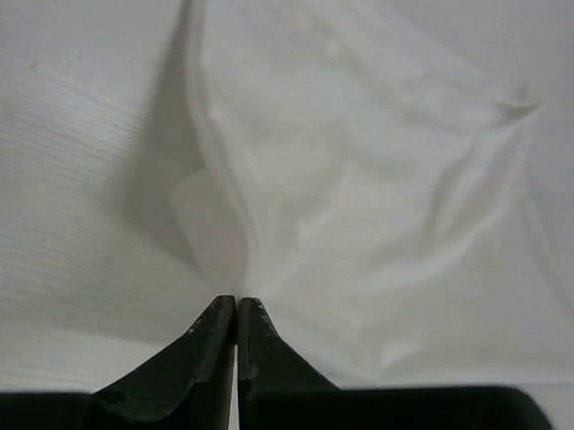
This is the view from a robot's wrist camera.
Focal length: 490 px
measured depth of the surface at (225, 146)	23 cm
the surface at (79, 423) distance to camera	3 cm
the surface at (68, 177) to the surface at (161, 299) straight line	7 cm
the surface at (68, 177) distance from lens	19 cm
the surface at (66, 149) camera range	19 cm
distance camera to the surface at (30, 333)	18 cm
